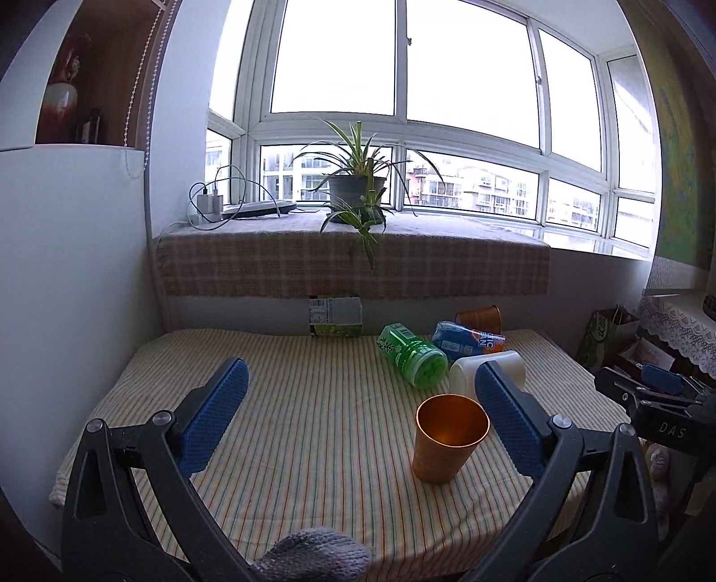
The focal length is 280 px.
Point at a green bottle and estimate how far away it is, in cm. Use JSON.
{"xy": [419, 360], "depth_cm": 36.6}
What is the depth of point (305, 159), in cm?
120.9
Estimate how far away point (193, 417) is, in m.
0.066
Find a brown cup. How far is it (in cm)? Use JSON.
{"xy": [451, 423], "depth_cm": 25.7}
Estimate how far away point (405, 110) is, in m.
1.132
